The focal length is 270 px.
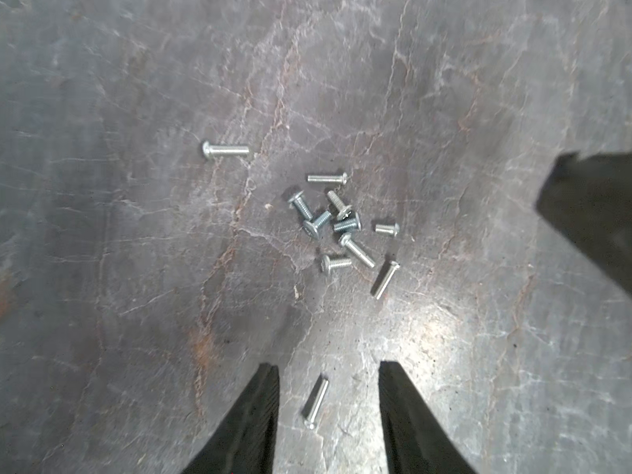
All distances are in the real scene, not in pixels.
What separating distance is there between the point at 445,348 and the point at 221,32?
0.710ft

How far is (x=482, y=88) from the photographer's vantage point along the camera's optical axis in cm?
16.6

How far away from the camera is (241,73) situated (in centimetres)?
15.4

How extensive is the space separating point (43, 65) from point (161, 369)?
0.165m

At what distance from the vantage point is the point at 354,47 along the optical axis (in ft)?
0.529

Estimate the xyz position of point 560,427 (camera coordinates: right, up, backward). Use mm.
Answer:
(142, -104, -151)

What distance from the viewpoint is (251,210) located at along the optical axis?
149 millimetres

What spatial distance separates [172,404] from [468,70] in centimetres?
25.1

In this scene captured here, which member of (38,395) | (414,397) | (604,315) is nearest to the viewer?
(414,397)

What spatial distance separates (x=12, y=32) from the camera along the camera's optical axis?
0.147 m

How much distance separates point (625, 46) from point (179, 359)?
0.349 meters

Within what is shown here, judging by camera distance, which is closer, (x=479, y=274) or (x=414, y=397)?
(x=414, y=397)

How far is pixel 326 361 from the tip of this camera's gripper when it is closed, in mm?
51

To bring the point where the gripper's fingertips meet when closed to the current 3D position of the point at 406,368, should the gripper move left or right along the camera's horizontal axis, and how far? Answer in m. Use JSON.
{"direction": "right", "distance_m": 0.047}

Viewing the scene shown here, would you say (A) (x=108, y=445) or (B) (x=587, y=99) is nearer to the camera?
(A) (x=108, y=445)

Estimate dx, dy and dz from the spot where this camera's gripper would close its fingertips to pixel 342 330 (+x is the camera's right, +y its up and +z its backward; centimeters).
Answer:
(1.1, 0.0, -5.1)

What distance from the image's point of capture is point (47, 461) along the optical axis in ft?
0.435

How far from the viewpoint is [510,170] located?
0.535 ft

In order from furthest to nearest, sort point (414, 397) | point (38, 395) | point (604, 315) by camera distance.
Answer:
point (604, 315) → point (38, 395) → point (414, 397)

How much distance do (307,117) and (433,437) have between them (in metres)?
0.148

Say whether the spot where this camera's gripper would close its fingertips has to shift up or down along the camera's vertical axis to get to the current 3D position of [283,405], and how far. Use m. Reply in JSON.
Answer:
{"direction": "down", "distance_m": 0.035}

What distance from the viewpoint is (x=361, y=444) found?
143 millimetres

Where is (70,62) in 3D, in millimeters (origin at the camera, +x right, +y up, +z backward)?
(-134, 90, -148)

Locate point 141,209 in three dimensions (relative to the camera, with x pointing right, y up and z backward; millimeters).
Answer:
(-93, 14, -144)

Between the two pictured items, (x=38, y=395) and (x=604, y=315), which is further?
(x=604, y=315)

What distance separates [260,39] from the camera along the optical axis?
15.7 cm

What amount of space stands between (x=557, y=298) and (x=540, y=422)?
0.069m
